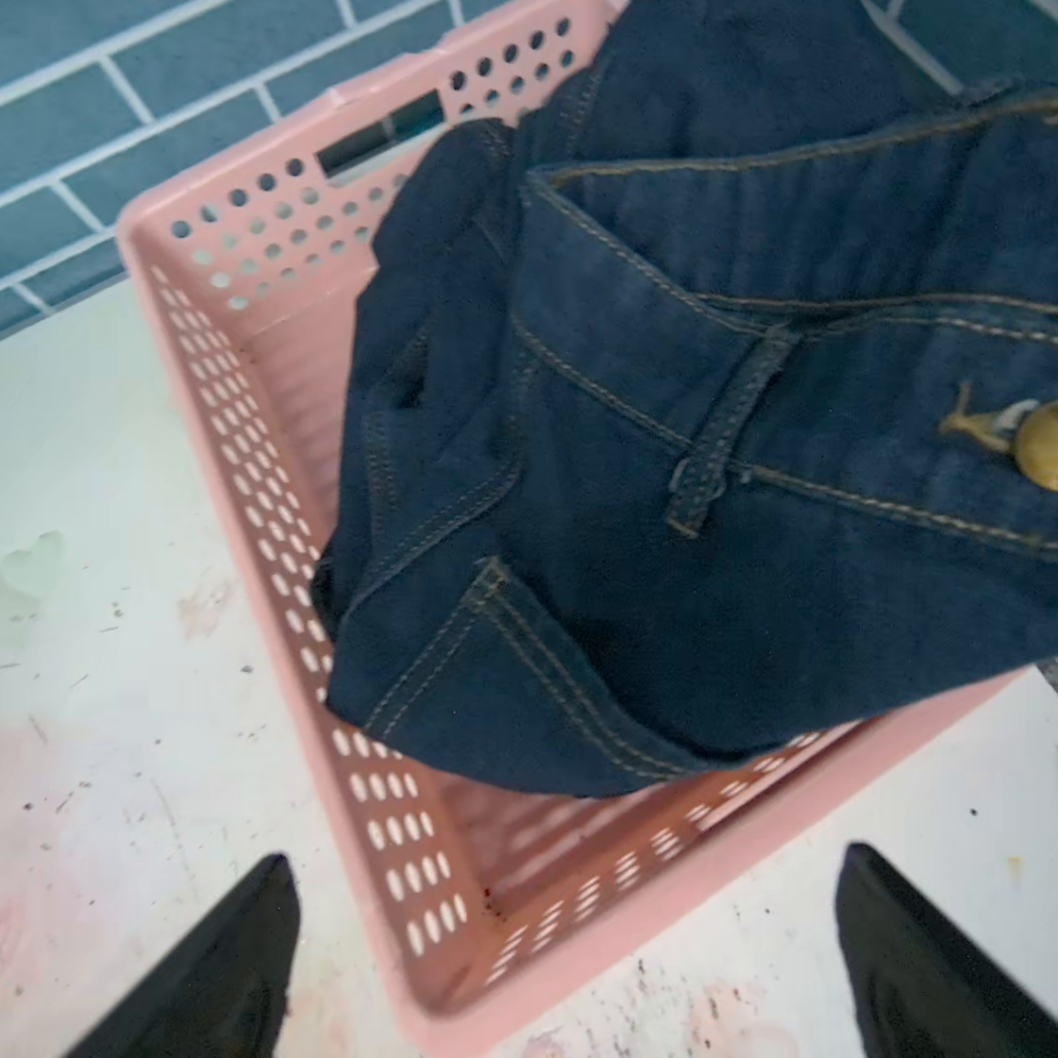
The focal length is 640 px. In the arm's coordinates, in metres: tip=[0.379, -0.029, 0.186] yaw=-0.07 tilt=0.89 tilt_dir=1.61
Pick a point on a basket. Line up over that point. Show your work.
Basket: at (263, 476)
Where the gripper would land: (610, 839)
Gap right in the picture ≈ -0.143 m
Gap up in the picture ≈ 0.134 m
Picture right, in the arm's axes = (cos(yaw), sin(yaw)) = (cos(-0.07), sin(-0.07)) = (0.998, -0.070)
Picture up, in the arm's axes = (-sin(yaw), cos(yaw)) = (0.070, 0.998)
Move = gap right * picture right + gap up * picture up = -0.143 * (0.998, -0.070) + 0.134 * (0.070, 0.998) = (-0.133, 0.144) m
Goal = tip + move = (0.379, -0.029) + (-0.133, 0.144) = (0.246, 0.115) m
Length of the move = sqrt((-0.133)^2 + 0.144^2) = 0.196 m
Lined up to begin with (within 0.02 m)? 0.196 >= 0.02, so no
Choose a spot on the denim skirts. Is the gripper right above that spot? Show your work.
Denim skirts: at (764, 476)
Where the gripper would land: (610, 839)
Gap right in the picture ≈ 0.048 m
Gap up in the picture ≈ 0.081 m
Picture right, in the arm's axes = (cos(yaw), sin(yaw)) = (cos(-0.07), sin(-0.07)) = (0.998, -0.070)
Picture up, in the arm's axes = (-sin(yaw), cos(yaw)) = (0.070, 0.998)
Move = gap right * picture right + gap up * picture up = 0.048 * (0.998, -0.070) + 0.081 * (0.070, 0.998) = (0.054, 0.077) m
Goal = tip + move = (0.379, -0.029) + (0.054, 0.077) = (0.433, 0.048) m
Length of the move = sqrt(0.054^2 + 0.077^2) = 0.094 m
Lined up (within 0.02 m)? 0.094 >= 0.02, so no
